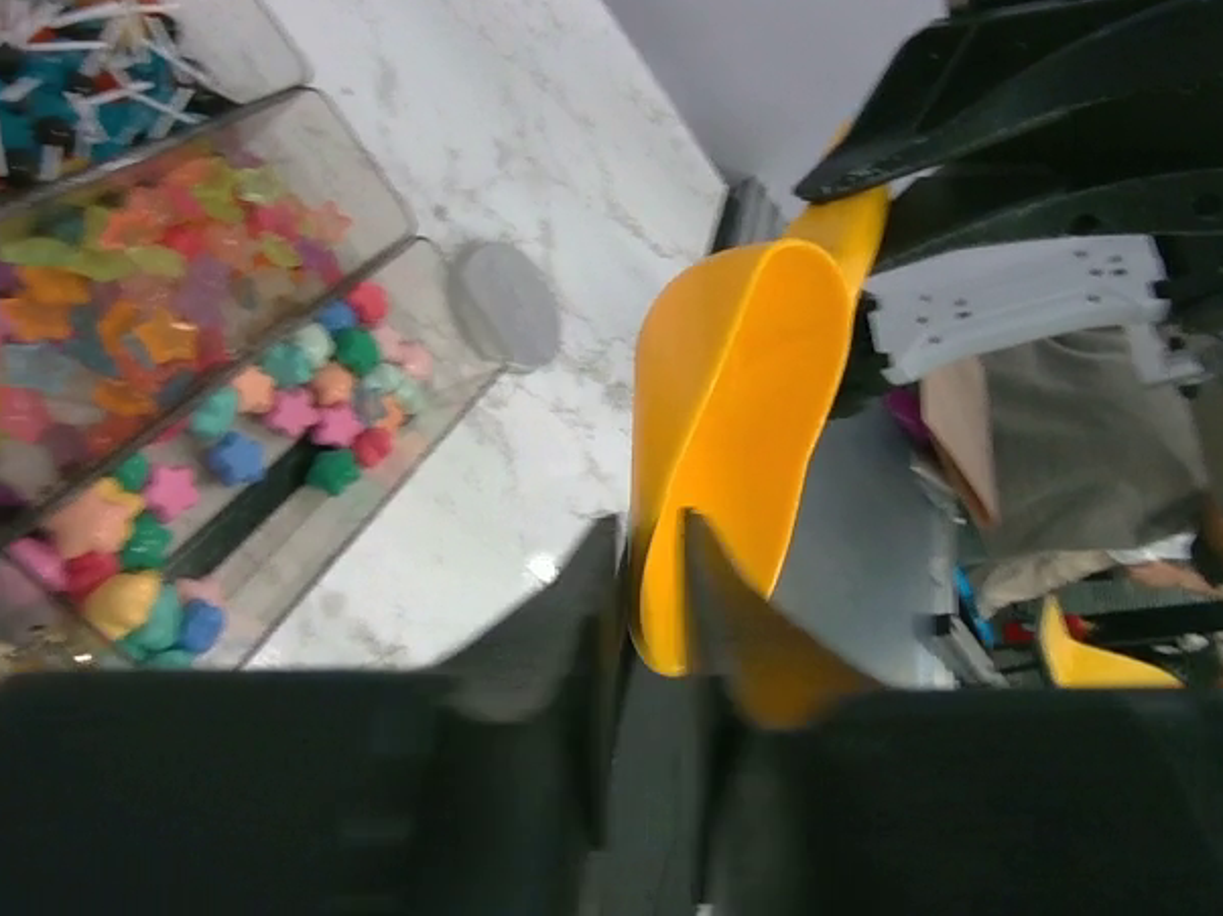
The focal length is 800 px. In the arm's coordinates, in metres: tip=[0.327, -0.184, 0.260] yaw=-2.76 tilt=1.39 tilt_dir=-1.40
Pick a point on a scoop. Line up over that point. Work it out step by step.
Scoop: pixel (736, 409)
Going straight down, the gripper lands at: (646, 531)
Offset right in the picture ≈ 0.053 m
Offset up in the picture ≈ 0.049 m
Picture right, in the arm's axes = (cos(yaw), sin(yaw)) = (cos(-2.76), sin(-2.76)) = (-0.928, -0.372)
Picture up, in the arm's axes = (-sin(yaw), cos(yaw)) = (0.372, -0.928)
Move = offset right × picture right + offset up × picture up = 0.053 × (-0.928, -0.372) + 0.049 × (0.372, -0.928) = (-0.031, -0.065) m
New position = tip + move = (0.327, -0.184) + (-0.031, -0.065) = (0.296, -0.249) m
Length of the move = √((-0.031)² + (-0.065)²) = 0.072 m
Already lined up (within 0.02 m)? 0.072 ≥ 0.02, so no
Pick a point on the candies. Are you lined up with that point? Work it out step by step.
Candies: pixel (220, 409)
Going straight down, the gripper lands at: (646, 531)
Offset right in the picture ≈ -0.002 m
Offset up in the picture ≈ 0.099 m
Picture right, in the arm's axes = (cos(yaw), sin(yaw)) = (cos(-2.76), sin(-2.76)) = (-0.928, -0.372)
Picture up, in the arm's axes = (-sin(yaw), cos(yaw)) = (0.372, -0.928)
Move = offset right × picture right + offset up × picture up = -0.002 × (-0.928, -0.372) + 0.099 × (0.372, -0.928) = (0.039, -0.091) m
New position = tip + move = (0.327, -0.184) + (0.039, -0.091) = (0.366, -0.275) m
Length of the move = √(0.039² + (-0.091)²) = 0.099 m
Lined up (within 0.02 m)? 0.099 ≥ 0.02, so no
